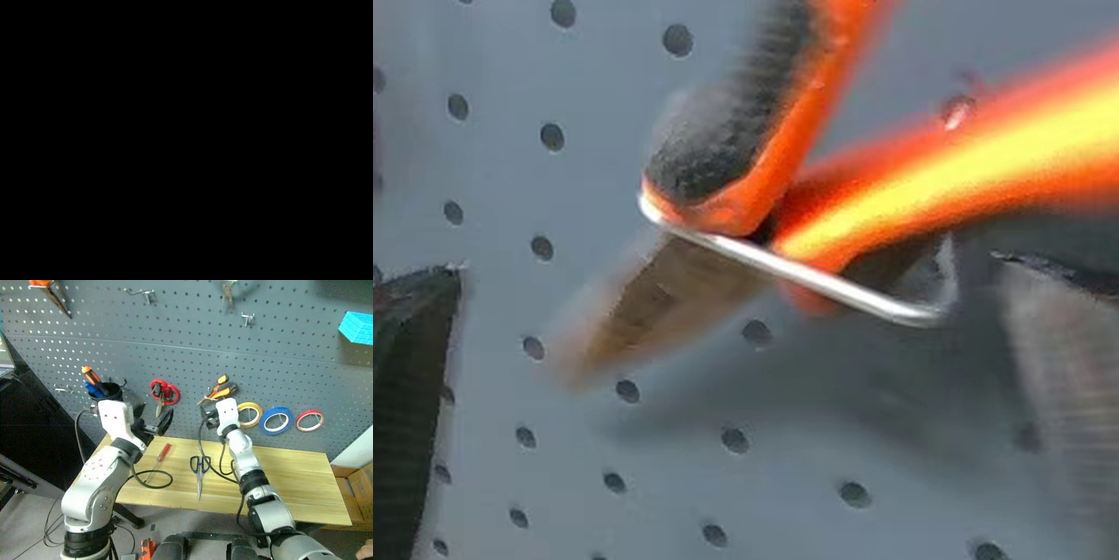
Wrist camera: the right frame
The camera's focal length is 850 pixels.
- farther from lens, the surface at (546, 181) or the metal hook near (823, 280): surface at (546, 181)
- range to the surface at (1083, 354) (mm): 94
- deeper of the surface at (1107, 445) and the surface at (578, 112): surface at (578, 112)
- distance between the surface at (461, 138) and the metal hook near (823, 280) (mm): 87
